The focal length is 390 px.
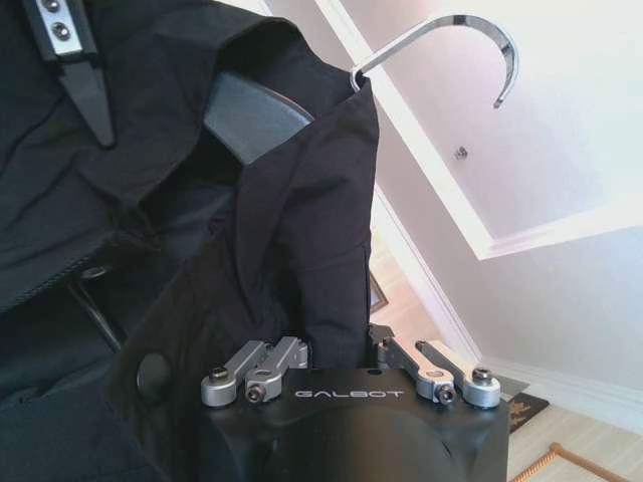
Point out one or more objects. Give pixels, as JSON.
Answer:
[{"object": "silver hook", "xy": [459, 20]}]

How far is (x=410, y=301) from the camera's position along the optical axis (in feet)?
12.586

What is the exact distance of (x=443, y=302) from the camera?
3.864 meters

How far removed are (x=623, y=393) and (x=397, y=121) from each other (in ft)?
7.462

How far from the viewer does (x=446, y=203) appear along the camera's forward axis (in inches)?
116.31

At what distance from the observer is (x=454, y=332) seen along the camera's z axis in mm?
3828

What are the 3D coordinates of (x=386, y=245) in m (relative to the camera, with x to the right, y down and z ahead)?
(0.689, 0.019, 3.907)

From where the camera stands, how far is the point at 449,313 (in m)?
3.852

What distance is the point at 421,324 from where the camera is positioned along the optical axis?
12.495 ft

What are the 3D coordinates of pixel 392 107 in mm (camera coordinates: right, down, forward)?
(580, -1043, 3014)

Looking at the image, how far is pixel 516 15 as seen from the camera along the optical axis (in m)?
1.786

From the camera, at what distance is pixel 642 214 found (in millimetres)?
1666
